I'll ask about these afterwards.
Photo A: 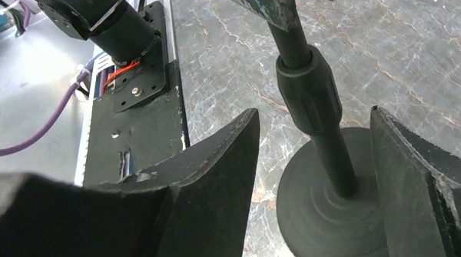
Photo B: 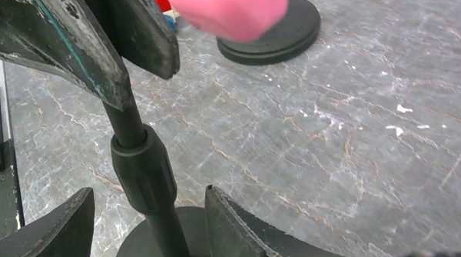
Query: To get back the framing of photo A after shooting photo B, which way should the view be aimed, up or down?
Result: down
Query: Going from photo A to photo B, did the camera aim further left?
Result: no
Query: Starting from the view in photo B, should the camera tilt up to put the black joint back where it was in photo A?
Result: no
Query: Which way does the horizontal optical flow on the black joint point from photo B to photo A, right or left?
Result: right
